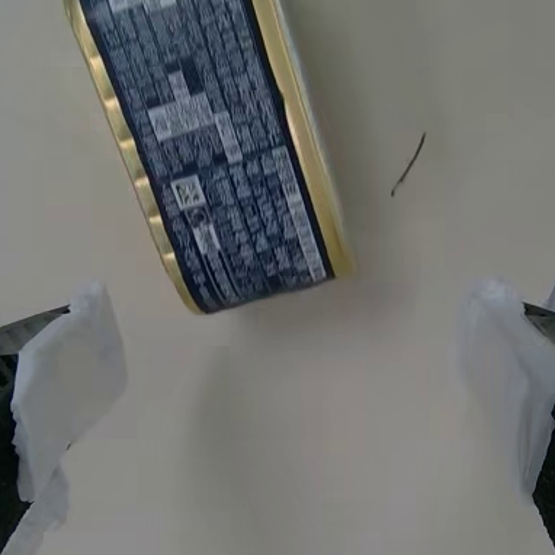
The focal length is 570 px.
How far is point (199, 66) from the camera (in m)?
0.134
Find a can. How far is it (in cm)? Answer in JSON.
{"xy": [212, 135], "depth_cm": 13.9}
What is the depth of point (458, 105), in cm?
18.9
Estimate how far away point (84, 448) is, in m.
0.213
